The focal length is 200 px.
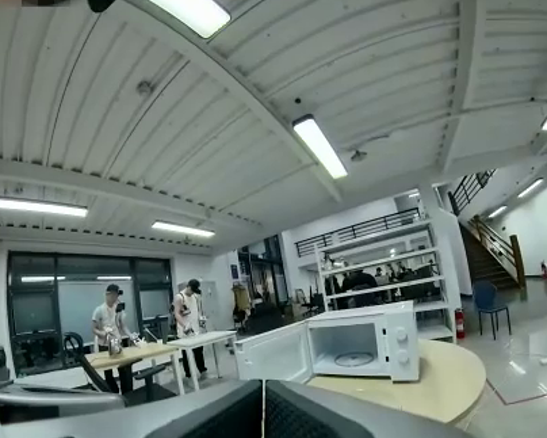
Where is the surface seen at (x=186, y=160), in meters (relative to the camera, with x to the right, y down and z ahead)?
(-1.031, -0.737, 2.424)

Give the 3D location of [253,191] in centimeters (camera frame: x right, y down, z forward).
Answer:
(-31.9, -44.9, 344.0)

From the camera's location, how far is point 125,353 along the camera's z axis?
5.116ft

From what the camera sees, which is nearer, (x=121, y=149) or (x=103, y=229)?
(x=121, y=149)

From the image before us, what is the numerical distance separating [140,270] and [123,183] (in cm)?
239.8

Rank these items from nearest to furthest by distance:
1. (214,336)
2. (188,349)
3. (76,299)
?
(188,349) → (214,336) → (76,299)

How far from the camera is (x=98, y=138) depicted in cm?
170.5

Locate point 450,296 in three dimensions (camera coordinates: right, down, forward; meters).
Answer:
(2.812, 1.016, 2.510)

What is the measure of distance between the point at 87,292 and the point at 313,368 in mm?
4421

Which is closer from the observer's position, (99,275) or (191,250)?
(99,275)

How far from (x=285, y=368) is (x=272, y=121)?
76.69 inches

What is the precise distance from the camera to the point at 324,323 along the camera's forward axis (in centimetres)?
73.8

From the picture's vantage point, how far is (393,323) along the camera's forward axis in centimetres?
56.4

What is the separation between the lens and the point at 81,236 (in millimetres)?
3003

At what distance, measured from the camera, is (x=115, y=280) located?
3.467 m

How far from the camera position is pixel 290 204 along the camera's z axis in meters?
4.078

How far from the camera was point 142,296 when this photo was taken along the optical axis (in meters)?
3.707

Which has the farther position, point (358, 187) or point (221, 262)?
point (221, 262)

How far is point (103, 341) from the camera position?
1848mm

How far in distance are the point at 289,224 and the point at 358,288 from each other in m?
1.963

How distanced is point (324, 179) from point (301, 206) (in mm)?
1224

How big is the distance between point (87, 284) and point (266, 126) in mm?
4146

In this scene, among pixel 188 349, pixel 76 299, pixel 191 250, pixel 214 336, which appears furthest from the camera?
pixel 191 250
